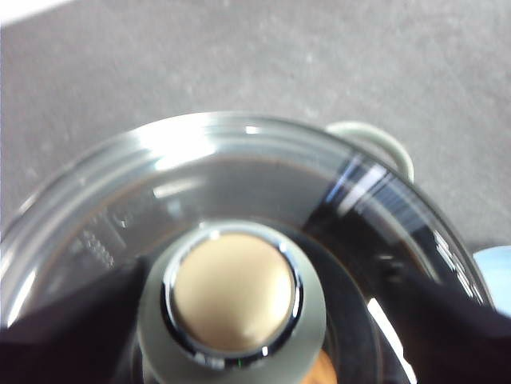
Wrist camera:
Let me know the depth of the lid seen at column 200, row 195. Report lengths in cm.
It's roughly 22.3 cm from the lens.

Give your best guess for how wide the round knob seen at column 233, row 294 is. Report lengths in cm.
4.0 cm or so.

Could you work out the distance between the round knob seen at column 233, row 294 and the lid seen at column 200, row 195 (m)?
Roughly 0.113 m.

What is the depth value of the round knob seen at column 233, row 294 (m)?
About 0.119 m from the camera.

